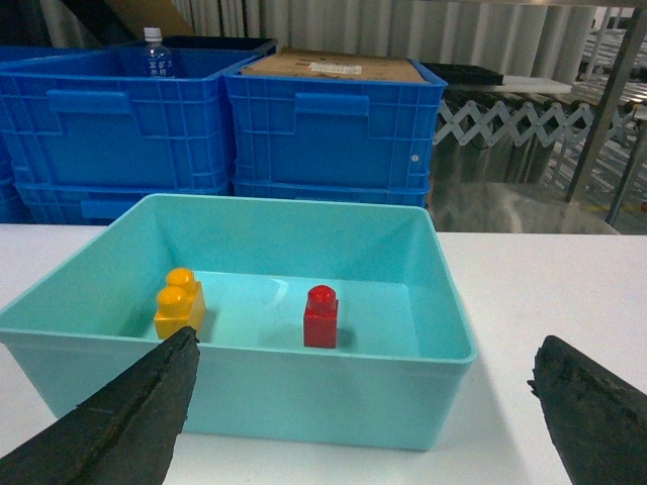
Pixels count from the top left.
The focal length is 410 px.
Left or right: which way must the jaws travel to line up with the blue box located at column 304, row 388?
Left.
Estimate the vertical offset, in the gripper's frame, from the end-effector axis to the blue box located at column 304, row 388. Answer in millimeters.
The up/down offset of the blue box located at column 304, row 388 from the tool axis, in the end effector's frame, is 136 mm down.
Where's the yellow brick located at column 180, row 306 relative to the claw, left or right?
Left, that's it.
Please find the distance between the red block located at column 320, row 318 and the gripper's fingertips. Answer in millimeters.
Distance is 265 mm.
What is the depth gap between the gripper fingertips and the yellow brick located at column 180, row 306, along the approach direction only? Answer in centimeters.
20.5 cm or so.
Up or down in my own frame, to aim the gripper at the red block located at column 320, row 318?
In the gripper frame, pointing straight at the red block located at column 320, row 318 requires the gripper to move down.
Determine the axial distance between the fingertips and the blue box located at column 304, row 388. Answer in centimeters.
About 10.4 cm along the axis.
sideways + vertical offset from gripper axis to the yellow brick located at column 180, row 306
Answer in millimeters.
It's 145 mm to the left and 150 mm down in the gripper's frame.
